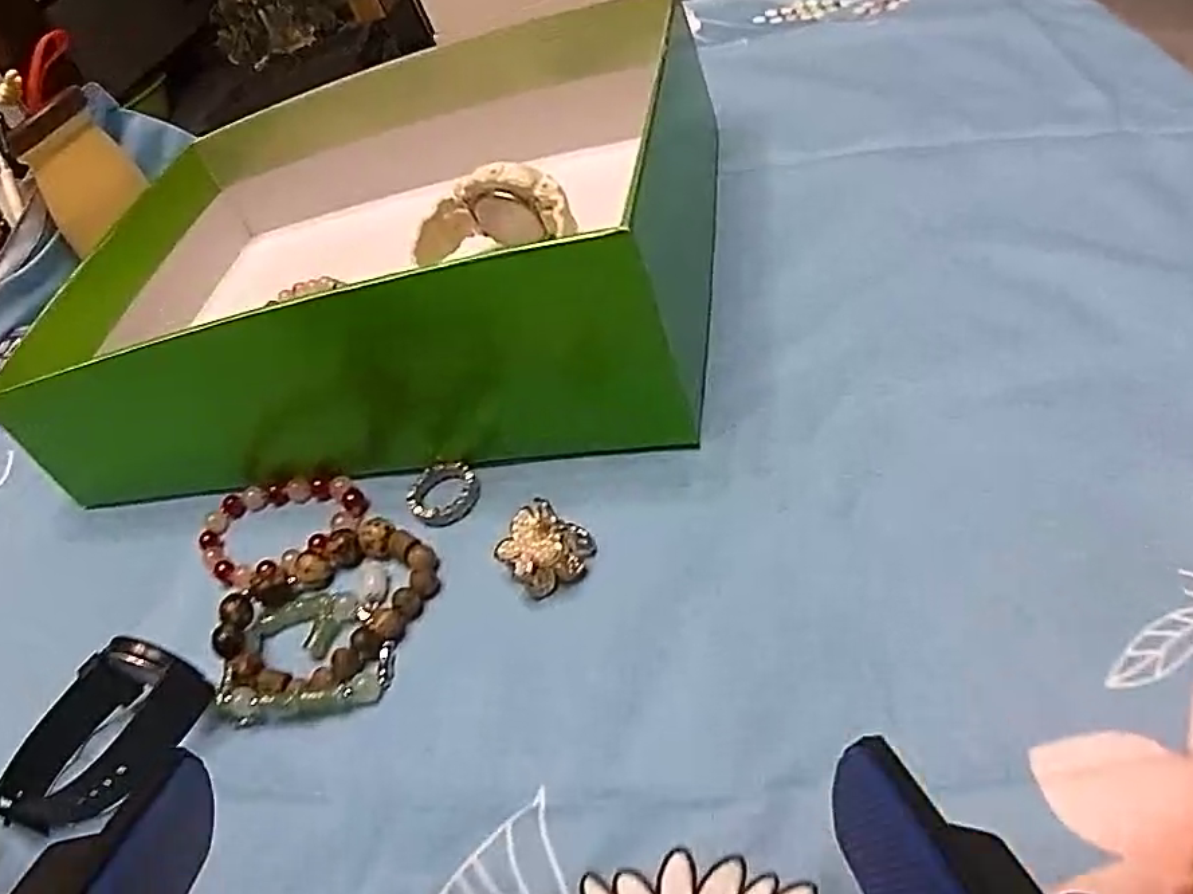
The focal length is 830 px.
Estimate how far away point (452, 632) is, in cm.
22.0
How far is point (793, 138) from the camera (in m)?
0.318
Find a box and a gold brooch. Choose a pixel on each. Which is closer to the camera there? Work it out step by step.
Box: at (164, 375), depth ≈ 24.6 cm
Gold brooch: at (544, 551), depth ≈ 21.0 cm
Comparison: 21.0 < 24.6
Answer: gold brooch
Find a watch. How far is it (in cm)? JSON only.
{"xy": [134, 671], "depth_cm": 22.3}
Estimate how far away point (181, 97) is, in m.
2.979
